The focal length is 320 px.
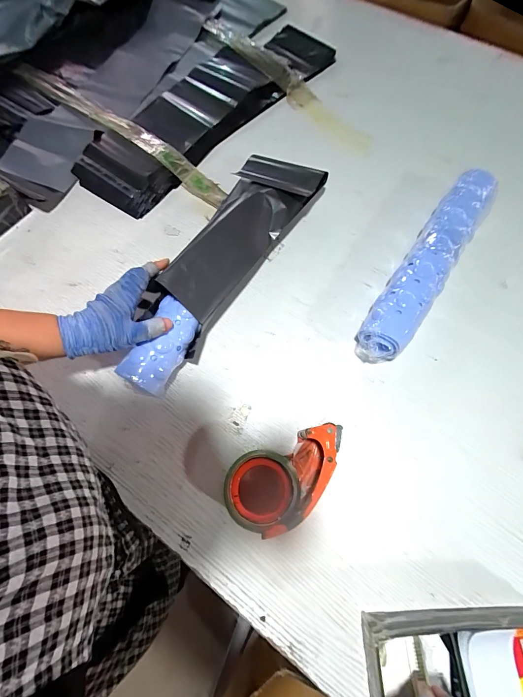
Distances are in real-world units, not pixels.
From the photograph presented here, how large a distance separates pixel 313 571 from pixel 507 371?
1.311 ft

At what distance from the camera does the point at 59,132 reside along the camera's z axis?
24.79 inches

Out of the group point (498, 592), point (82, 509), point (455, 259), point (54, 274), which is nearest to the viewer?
point (82, 509)

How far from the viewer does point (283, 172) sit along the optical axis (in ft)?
1.861

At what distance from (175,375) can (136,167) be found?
42.9cm

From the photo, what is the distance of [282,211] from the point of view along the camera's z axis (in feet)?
1.706

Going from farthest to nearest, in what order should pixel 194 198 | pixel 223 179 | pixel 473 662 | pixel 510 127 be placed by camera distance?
pixel 510 127 > pixel 223 179 > pixel 194 198 > pixel 473 662

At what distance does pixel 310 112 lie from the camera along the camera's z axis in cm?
66.9

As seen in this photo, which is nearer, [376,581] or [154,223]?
[376,581]

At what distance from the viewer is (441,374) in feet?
1.552

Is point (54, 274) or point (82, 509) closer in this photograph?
point (82, 509)

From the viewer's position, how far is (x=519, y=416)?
0.450 metres

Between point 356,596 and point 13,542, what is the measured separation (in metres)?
0.372

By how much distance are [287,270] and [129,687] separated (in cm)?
134.9

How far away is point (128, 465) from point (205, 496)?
0.114 metres

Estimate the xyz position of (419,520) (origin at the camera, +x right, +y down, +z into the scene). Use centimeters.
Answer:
(20.2, 22.0, 40.4)

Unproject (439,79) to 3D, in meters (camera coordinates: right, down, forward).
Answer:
(0.414, -0.627, 0.738)

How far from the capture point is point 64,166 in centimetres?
60.7

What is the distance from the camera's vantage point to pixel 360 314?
509 millimetres

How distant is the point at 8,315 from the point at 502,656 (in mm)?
655

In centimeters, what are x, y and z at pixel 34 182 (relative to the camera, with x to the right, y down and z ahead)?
(-41.4, -30.2, 57.6)

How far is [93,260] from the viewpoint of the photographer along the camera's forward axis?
54.5 centimetres
